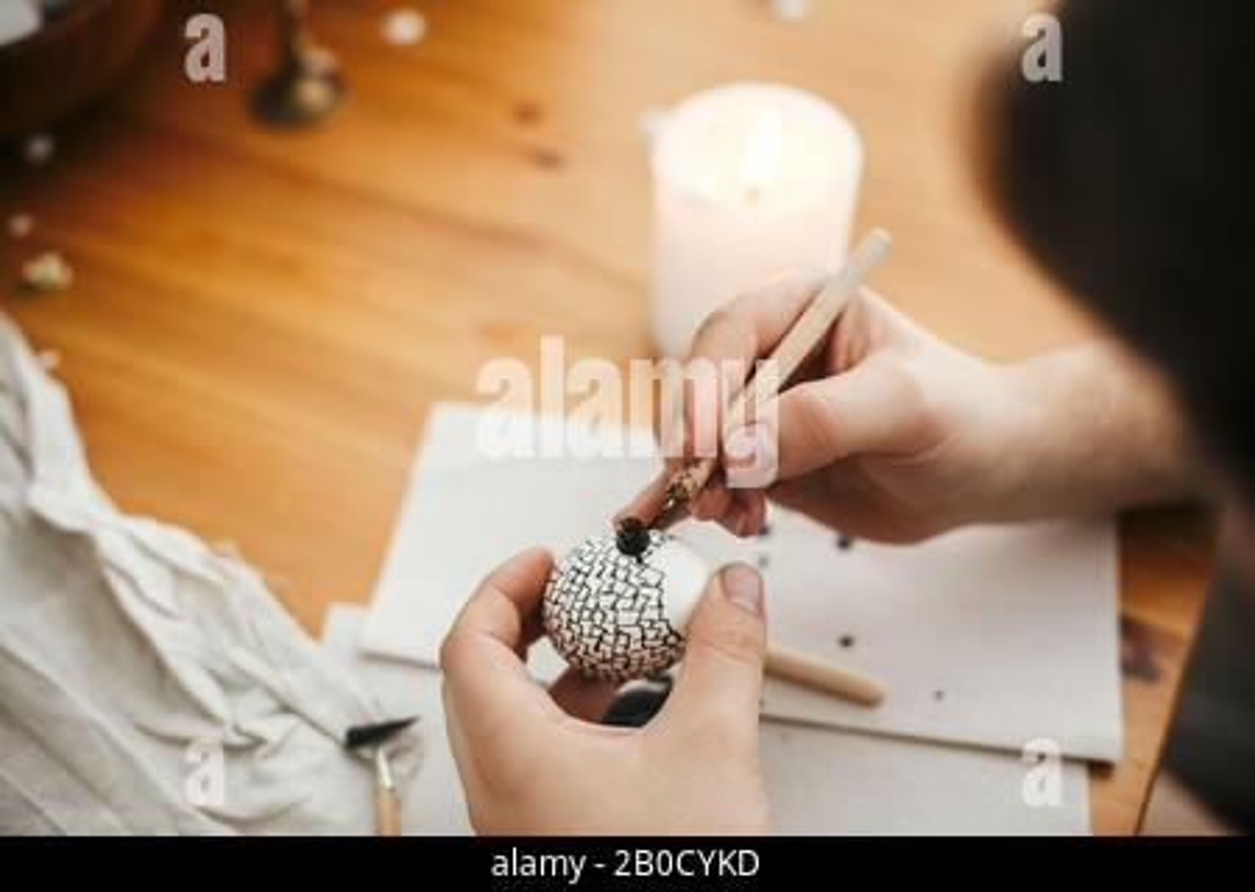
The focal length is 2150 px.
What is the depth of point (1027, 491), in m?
0.701
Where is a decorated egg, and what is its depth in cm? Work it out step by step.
Position in the image: (623, 603)
Edge pixels: (561, 653), (687, 547)
Size in pixels = √((687 - 561)² + (653 - 547)²) = 165 px
Physical size ≈ 4.4 cm
Depth = focal length · physical size / size in pixels = 2150 · 4.4 / 165 = 57.3 cm
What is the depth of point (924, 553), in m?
0.705
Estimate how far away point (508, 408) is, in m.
0.744
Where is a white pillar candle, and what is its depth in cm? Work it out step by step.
Position in the image: (746, 199)
Edge pixels: (653, 335), (818, 98)
Size in pixels = √((818 - 653)² + (335 - 98)²) = 289 px
Physical size ≈ 9.7 cm
Depth = focal length · physical size / size in pixels = 2150 · 9.7 / 289 = 72.2 cm
